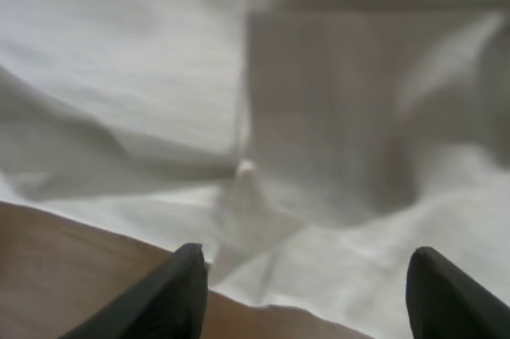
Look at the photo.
- From the hand camera, give the cloth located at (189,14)'s vertical offset from the gripper centerline. [inches] A rough figure will do.
- 2 in up
- How far from the camera would you say the cloth is in inches? A rough figure will do.
- 5 in
- Can you see if the cloth is left of the fingertips?
- yes
